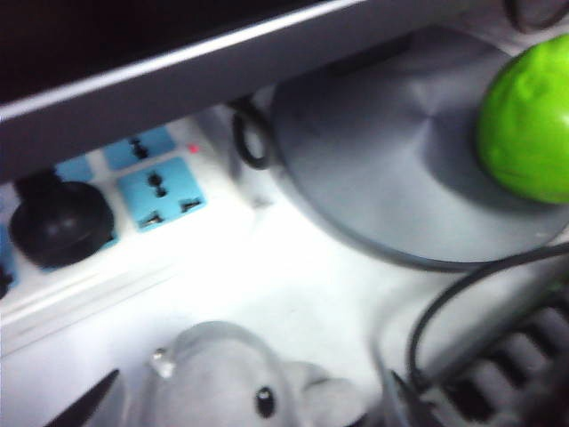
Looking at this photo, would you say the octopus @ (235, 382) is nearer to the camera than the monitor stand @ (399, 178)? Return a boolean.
True
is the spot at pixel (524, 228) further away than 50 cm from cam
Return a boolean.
False
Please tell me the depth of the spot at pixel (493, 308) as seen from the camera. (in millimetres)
~209 mm
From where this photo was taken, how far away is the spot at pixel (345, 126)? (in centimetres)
~25 cm
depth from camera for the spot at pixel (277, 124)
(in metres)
~0.25 m
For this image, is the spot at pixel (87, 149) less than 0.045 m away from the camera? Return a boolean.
False
